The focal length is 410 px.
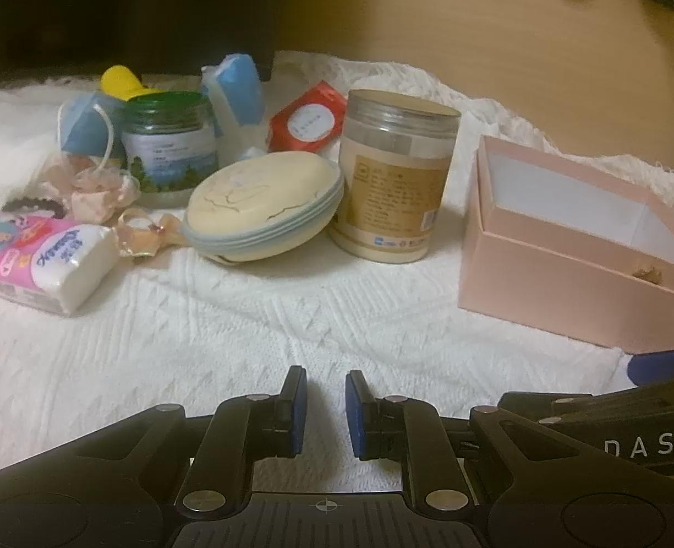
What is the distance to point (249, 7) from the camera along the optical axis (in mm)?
382

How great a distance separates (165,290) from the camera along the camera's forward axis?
0.198m

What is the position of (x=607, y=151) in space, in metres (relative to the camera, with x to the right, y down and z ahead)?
(0.352, -0.161, 0.434)

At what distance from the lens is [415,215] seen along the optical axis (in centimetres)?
25.7

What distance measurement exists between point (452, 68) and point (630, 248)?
34.8cm

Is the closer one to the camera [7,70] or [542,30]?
[542,30]

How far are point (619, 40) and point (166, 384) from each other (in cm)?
58.6

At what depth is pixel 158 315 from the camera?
7.16 inches

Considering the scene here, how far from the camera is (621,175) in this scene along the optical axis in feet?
1.350

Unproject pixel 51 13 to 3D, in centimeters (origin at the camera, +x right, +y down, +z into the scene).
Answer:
(-45.4, -43.6, 45.0)

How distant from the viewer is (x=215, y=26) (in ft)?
1.318

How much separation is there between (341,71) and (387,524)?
49.5 centimetres

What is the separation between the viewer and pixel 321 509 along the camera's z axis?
2.31 inches

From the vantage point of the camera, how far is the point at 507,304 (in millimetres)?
230

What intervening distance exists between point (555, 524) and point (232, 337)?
0.155m

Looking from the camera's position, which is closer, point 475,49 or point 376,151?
point 376,151

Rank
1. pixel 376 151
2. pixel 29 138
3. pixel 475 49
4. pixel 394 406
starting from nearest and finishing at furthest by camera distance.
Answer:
pixel 394 406
pixel 376 151
pixel 29 138
pixel 475 49

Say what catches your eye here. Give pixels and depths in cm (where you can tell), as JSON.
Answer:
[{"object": "tissue pack", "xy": [35, 254]}, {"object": "pink box", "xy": [571, 271], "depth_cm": 21.2}, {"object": "red packet", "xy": [307, 125], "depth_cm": 43.5}, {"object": "cream oval pouch", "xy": [263, 207]}, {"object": "green-lidded jar", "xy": [170, 147], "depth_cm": 27.1}, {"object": "tall clear jar", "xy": [395, 172]}]
